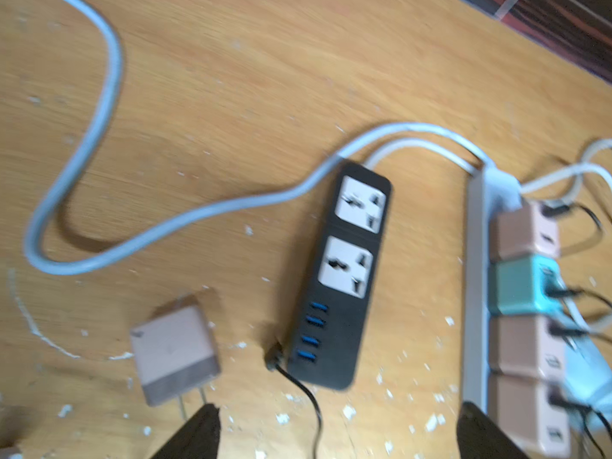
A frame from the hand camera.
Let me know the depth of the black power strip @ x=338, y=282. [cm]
approx. 20.5 centimetres
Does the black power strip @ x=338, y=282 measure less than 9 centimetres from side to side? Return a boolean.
true
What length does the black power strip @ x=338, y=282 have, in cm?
approx. 15.5 centimetres
